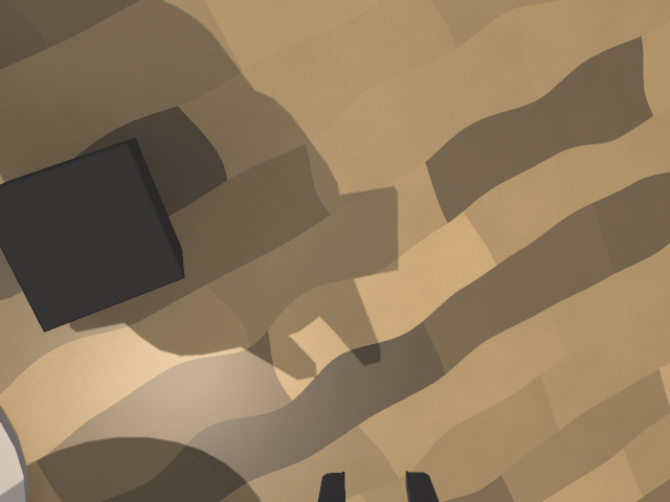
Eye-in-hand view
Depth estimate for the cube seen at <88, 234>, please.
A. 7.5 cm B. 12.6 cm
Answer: B
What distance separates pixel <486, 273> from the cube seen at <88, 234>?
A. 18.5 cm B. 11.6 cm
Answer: B
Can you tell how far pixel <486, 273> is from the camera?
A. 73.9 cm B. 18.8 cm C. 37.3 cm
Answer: B
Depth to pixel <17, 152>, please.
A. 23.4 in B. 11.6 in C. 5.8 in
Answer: C
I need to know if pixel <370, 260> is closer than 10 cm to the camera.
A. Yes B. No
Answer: B
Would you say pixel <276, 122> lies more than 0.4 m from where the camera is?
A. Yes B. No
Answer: B
